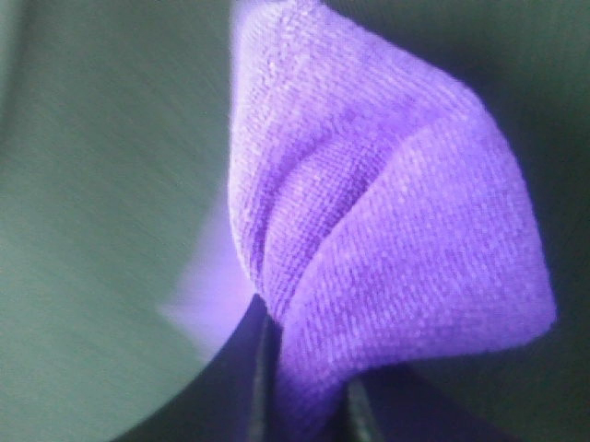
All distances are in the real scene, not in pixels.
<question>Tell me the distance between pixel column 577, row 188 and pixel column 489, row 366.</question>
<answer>Roughly 7 centimetres in a straight line.</answer>
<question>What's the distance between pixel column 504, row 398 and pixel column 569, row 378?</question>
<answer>I'd say 2 centimetres.</answer>
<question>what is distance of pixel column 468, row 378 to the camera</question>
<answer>17 centimetres.</answer>
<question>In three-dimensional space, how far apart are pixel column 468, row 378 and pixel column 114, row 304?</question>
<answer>Estimated: 20 centimetres.</answer>
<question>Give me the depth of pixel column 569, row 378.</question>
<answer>Pixel column 569, row 378 sits about 16 centimetres away.</answer>
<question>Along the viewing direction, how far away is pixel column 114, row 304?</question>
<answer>Close to 27 centimetres.</answer>
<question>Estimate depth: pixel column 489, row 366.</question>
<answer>It's 17 centimetres away.</answer>
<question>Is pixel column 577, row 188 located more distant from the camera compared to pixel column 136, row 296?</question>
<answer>nope</answer>
